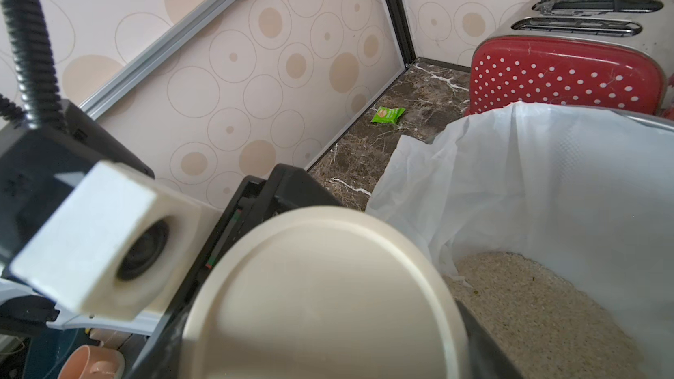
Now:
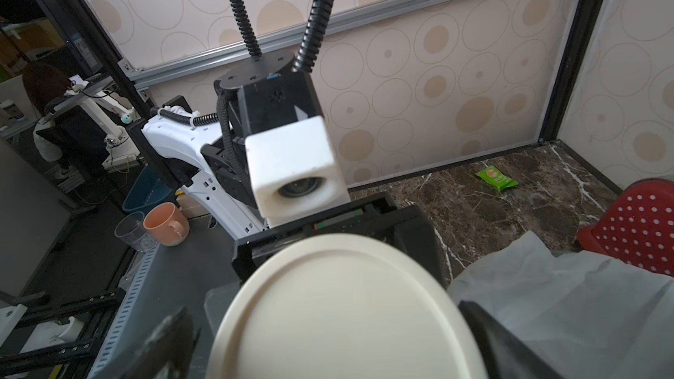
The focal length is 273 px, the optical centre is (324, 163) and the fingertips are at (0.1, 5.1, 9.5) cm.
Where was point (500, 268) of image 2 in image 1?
[391, 185]
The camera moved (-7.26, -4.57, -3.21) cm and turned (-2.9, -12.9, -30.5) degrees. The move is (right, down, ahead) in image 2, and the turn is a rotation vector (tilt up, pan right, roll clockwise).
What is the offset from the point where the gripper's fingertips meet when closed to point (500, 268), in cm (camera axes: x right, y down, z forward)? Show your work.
Match in image 1: (391, 185)
Lens distortion: small
Without the rotation = (391, 185) rotated by (2.9, 12.9, 30.5) degrees = (438, 223)
Shift in x = 438 - 500 = -62 px
Pixels from centre = 438 - 324 = 114 px
Depth = (focal length · move right - pixels from centre · move ahead) / shift = (273 · (-7.26) - 114 · (-3.21)) / (-62) = (-1981.98 - (-365.94)) / (-62) = -1616.04 / (-62) = 26.1 cm
Right of the camera ≈ 16.9 cm
Down from the camera ≈ 9.4 cm
Offset = (right, down, depth) - fingertips = (16.9, 9.4, 26.1) - (0.1, 5.1, 9.5) = (16.8, 4.3, 16.6) cm
Would closing now pinch that exact spot? no
